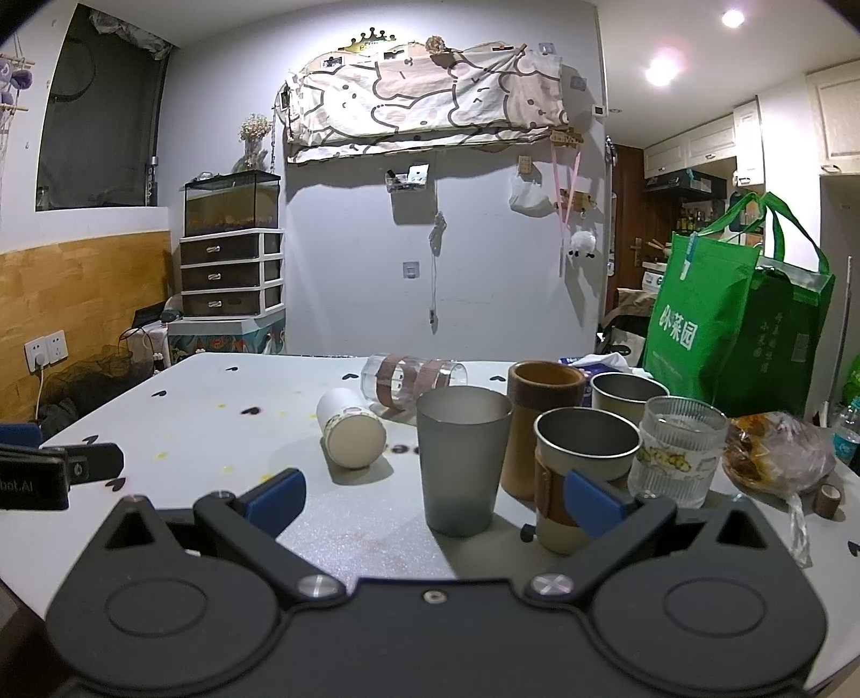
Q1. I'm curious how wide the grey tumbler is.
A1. 63 millimetres.

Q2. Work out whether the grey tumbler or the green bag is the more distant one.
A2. The green bag.

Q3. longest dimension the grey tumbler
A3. 127 millimetres.

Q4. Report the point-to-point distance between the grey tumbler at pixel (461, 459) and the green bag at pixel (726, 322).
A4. 375 millimetres.

